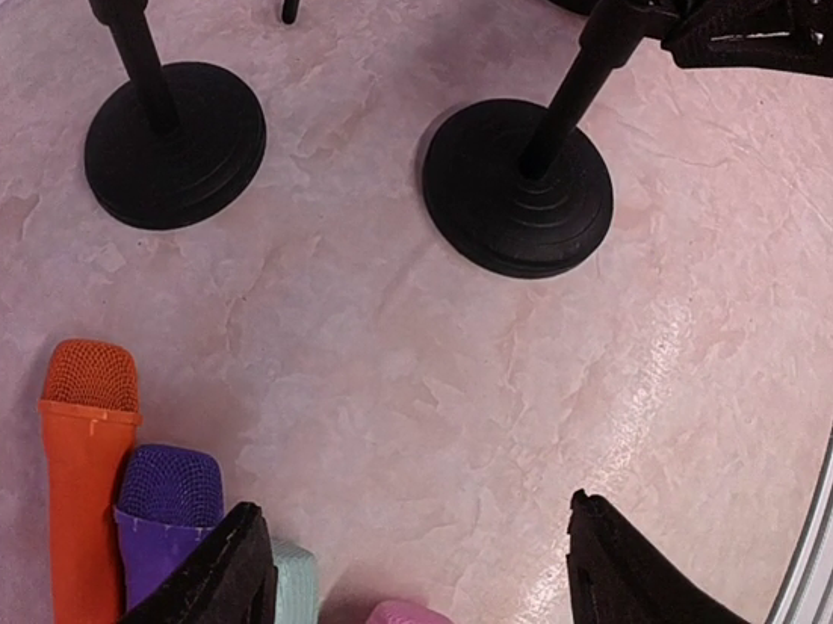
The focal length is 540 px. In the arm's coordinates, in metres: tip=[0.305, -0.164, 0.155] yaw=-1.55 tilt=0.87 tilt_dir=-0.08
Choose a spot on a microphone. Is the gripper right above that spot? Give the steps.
Microphone: at (88, 404)
Spot straight below the gripper: (381, 500)
Gap right in the picture ~ -0.124 m
Gap up in the picture ~ 0.032 m
Picture right, in the arm's axes = (cos(yaw), sin(yaw)) = (cos(-1.55), sin(-1.55)) = (0.021, -1.000)
Picture up, in the arm's axes = (-sin(yaw), cos(yaw)) = (1.000, 0.021)
Move = gap right * picture right + gap up * picture up = -0.124 * (0.021, -1.000) + 0.032 * (1.000, 0.021) = (0.029, 0.125) m
Goal = tip + move = (0.305, -0.164) + (0.029, 0.125) = (0.334, -0.039) m
Length of the move = sqrt(0.029**2 + 0.125**2) = 0.128 m
Lined up (within 0.02 m)? 0.128 >= 0.02, so no
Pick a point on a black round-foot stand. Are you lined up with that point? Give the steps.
Black round-foot stand: at (514, 224)
Spot straight below the gripper: (381, 500)
Gap right in the picture ~ 0.069 m
Gap up in the picture ~ 0.138 m
Picture right, in the arm's axes = (cos(yaw), sin(yaw)) = (cos(-1.55), sin(-1.55)) = (0.021, -1.000)
Picture up, in the arm's axes = (-sin(yaw), cos(yaw)) = (1.000, 0.021)
Move = gap right * picture right + gap up * picture up = 0.069 * (0.021, -1.000) + 0.138 * (1.000, 0.021) = (0.139, -0.066) m
Goal = tip + move = (0.305, -0.164) + (0.139, -0.066) = (0.444, -0.230) m
Length of the move = sqrt(0.139**2 + (-0.066)**2) = 0.154 m
Lined up (within 0.02 m)? 0.154 >= 0.02, so no
